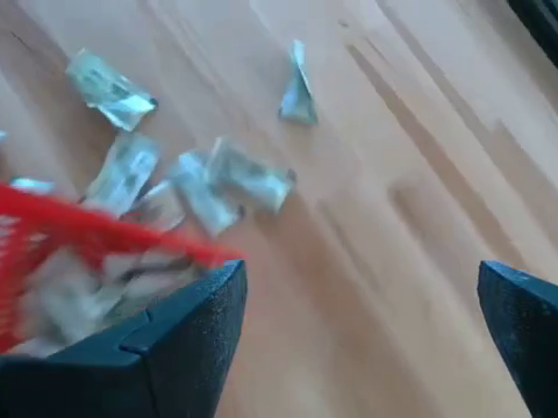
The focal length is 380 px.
forward end effector travel left to the red perforated plastic basket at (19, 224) - 10.5 centimetres.
the red perforated plastic basket sideways distance from gripper - Left 19.4 centimetres.
